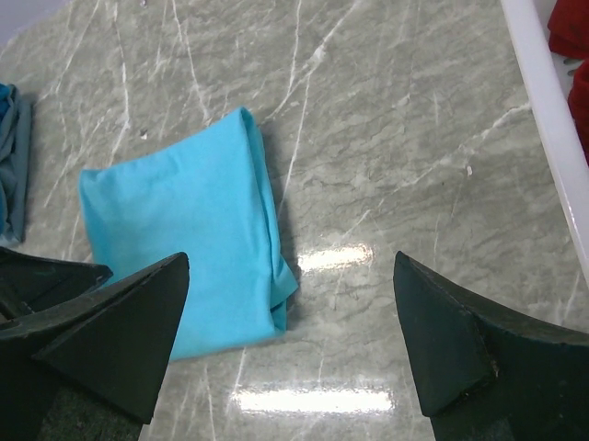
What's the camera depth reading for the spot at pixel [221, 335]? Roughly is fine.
31cm.
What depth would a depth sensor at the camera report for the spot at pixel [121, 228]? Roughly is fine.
40cm.
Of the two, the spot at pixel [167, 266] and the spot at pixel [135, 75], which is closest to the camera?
The spot at pixel [167, 266].
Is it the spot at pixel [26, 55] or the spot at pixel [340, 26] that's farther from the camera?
The spot at pixel [26, 55].
